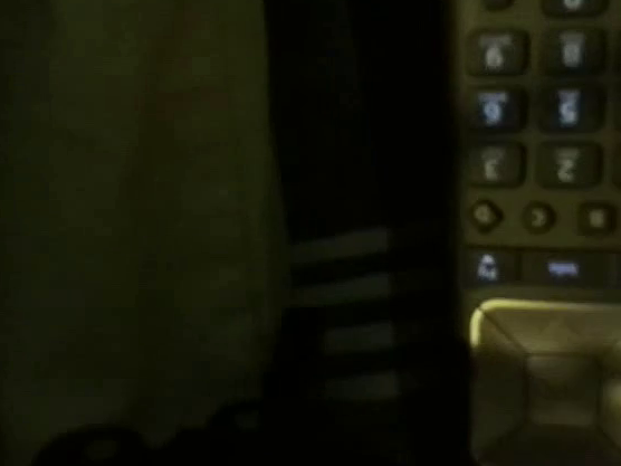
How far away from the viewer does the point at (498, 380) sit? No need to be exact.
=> About 15 cm
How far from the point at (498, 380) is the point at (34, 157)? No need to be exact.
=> About 9 cm
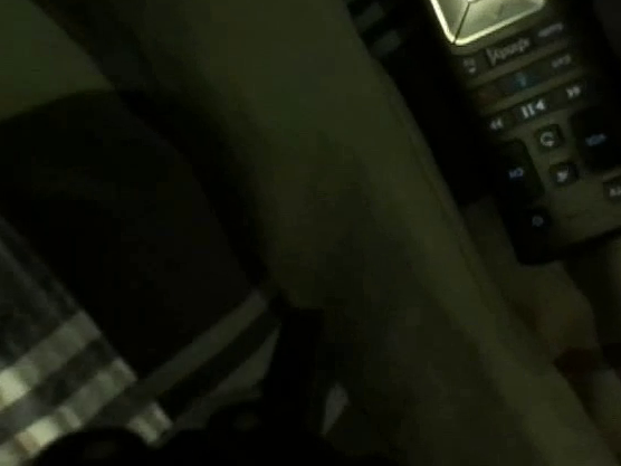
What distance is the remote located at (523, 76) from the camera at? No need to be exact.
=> About 26 cm
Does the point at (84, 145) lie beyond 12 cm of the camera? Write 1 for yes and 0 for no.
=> 1
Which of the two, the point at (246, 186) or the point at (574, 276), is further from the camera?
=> The point at (574, 276)
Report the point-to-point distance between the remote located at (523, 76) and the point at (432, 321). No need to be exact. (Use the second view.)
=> About 8 cm
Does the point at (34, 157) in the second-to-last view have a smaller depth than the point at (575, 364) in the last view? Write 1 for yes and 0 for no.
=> 1
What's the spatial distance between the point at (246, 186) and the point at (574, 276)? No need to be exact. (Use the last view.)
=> About 13 cm
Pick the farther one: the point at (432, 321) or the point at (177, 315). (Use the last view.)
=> The point at (432, 321)
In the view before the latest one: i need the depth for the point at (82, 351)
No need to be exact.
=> About 14 cm
